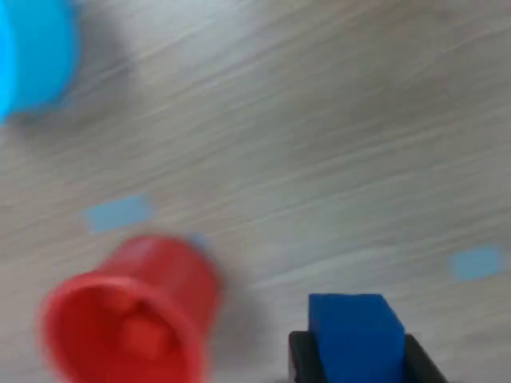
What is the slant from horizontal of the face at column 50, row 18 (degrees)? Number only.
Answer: 87
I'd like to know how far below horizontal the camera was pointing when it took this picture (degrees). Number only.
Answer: 66
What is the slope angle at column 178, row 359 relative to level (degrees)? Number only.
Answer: 88
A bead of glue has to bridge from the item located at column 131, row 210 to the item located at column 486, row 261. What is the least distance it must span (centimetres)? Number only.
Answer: 18.5
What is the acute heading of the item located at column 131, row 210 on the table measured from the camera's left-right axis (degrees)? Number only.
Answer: 19
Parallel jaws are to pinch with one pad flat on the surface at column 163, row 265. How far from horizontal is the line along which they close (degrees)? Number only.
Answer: 9
